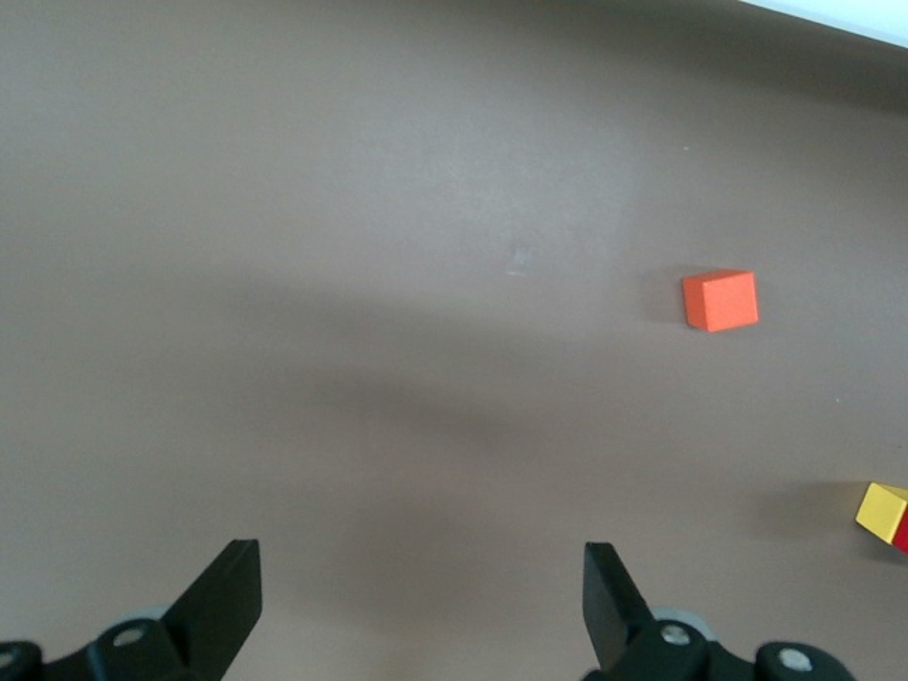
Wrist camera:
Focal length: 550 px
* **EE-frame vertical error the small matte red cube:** up: 0.08 m
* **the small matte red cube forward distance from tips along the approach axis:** 0.36 m
